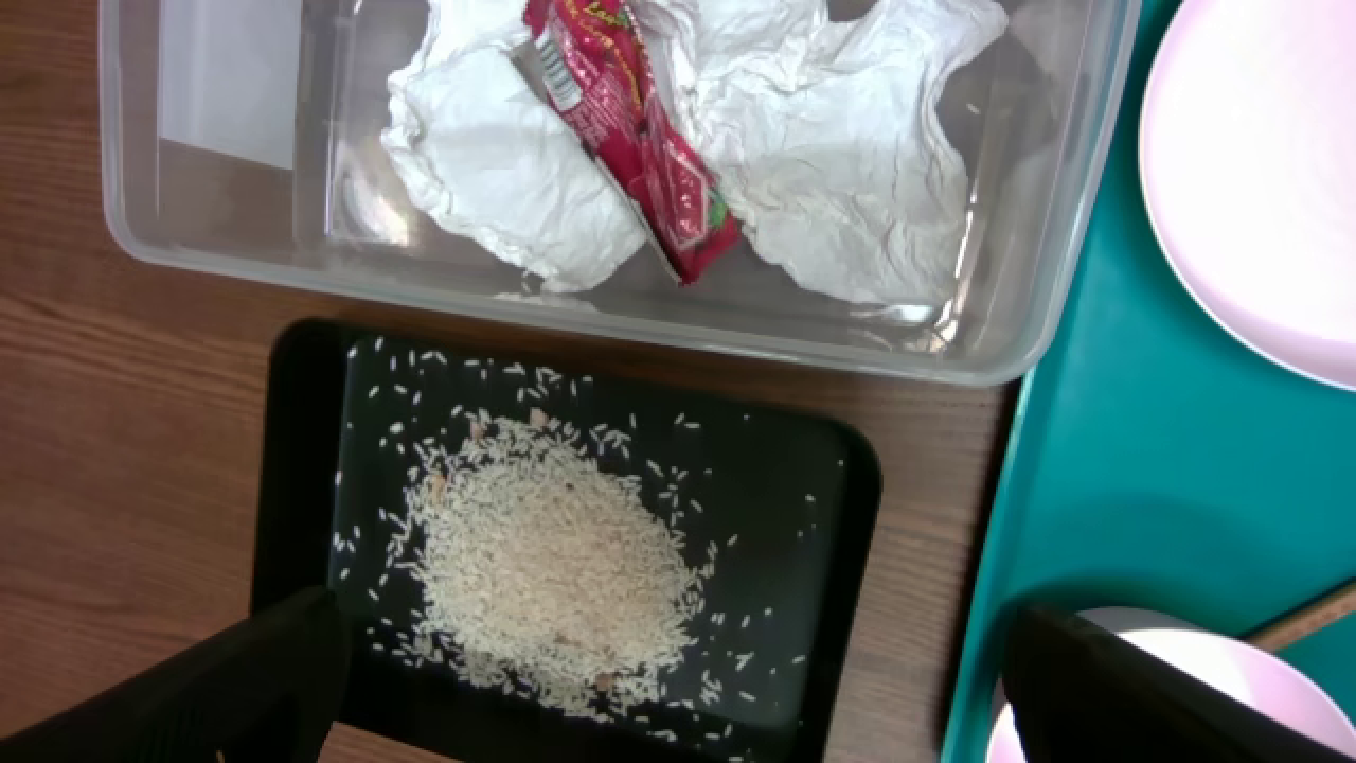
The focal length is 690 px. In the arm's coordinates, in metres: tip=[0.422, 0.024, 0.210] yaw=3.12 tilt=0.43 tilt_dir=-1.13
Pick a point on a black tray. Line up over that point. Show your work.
Black tray: pixel (778, 456)
Spot straight below the gripper: (773, 424)
Offset right in the picture ~ 0.003 m
Offset up in the picture ~ -0.014 m
Picture right, in the arm's axes = (cos(yaw), sin(yaw)) = (cos(3.12), sin(3.12)) = (-1.000, 0.022)
Picture up, in the arm's axes = (-sin(yaw), cos(yaw)) = (-0.022, -1.000)
Move = offset right * picture right + offset up * picture up = 0.003 * (-1.000, 0.022) + (-0.014) * (-0.022, -1.000) = (-0.003, 0.014) m
New position = tip + move = (0.422, 0.024) + (-0.003, 0.014) = (0.419, 0.038) m
Length of the move = sqrt((-0.003)**2 + 0.014**2) = 0.014 m
Lined up before moving (within 0.02 m)? 0.014 < 0.02, so yes
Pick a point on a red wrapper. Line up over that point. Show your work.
Red wrapper: pixel (585, 34)
Spot straight below the gripper: (773, 424)
Offset right in the picture ~ -0.072 m
Offset up in the picture ~ 0.155 m
Picture right, in the arm's axes = (cos(yaw), sin(yaw)) = (cos(3.12), sin(3.12)) = (-1.000, 0.022)
Picture up, in the arm's axes = (-sin(yaw), cos(yaw)) = (-0.022, -1.000)
Move = offset right * picture right + offset up * picture up = -0.072 * (-1.000, 0.022) + 0.155 * (-0.022, -1.000) = (0.069, -0.157) m
New position = tip + move = (0.422, 0.024) + (0.069, -0.157) = (0.491, -0.133) m
Length of the move = sqrt(0.069**2 + (-0.157)**2) = 0.171 m
Lined up before moving (within 0.02 m)? 0.171 >= 0.02, so no
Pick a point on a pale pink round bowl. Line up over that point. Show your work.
Pale pink round bowl: pixel (1251, 96)
Spot straight below the gripper: (773, 424)
Offset right in the picture ~ 0.170 m
Offset up in the picture ~ 0.128 m
Picture right, in the arm's axes = (cos(yaw), sin(yaw)) = (cos(3.12), sin(3.12)) = (-1.000, 0.022)
Picture up, in the arm's axes = (-sin(yaw), cos(yaw)) = (-0.022, -1.000)
Move = offset right * picture right + offset up * picture up = 0.170 * (-1.000, 0.022) + 0.128 * (-0.022, -1.000) = (-0.173, -0.124) m
New position = tip + move = (0.422, 0.024) + (-0.173, -0.124) = (0.249, -0.100) m
Length of the move = sqrt((-0.173)**2 + (-0.124)**2) = 0.213 m
Lined up before moving (within 0.02 m)? 0.213 >= 0.02, so no
